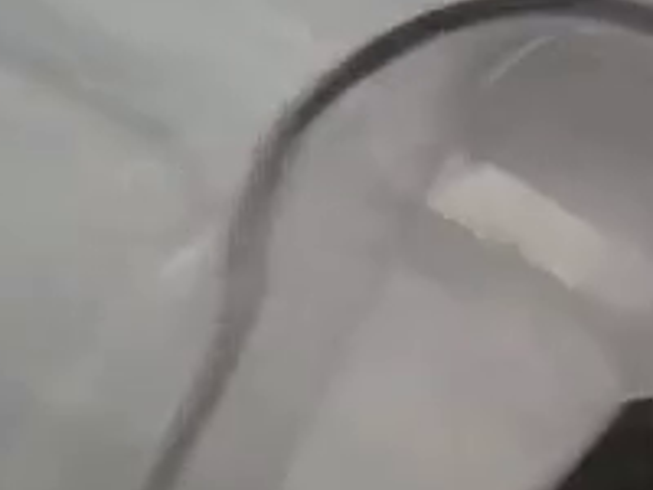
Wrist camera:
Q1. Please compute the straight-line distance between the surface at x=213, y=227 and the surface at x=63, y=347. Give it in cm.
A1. 4.3 centimetres.

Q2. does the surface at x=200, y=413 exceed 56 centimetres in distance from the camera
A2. No.

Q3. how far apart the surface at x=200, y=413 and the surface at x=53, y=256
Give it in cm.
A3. 4.3 centimetres.

